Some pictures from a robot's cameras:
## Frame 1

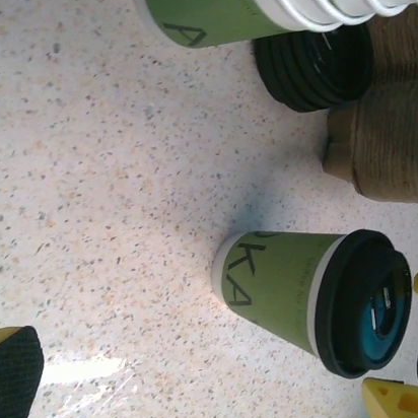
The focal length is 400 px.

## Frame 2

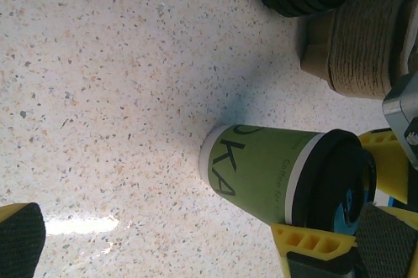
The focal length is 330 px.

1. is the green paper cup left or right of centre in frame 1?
right
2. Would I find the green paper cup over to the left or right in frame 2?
right
